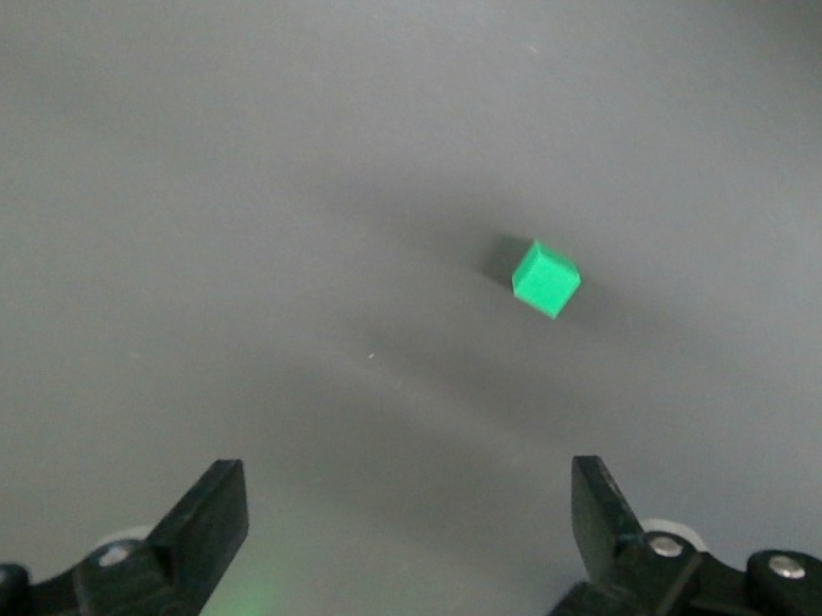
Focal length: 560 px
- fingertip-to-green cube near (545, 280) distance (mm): 266
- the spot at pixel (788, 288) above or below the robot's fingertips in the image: above
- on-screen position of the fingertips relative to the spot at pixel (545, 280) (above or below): below
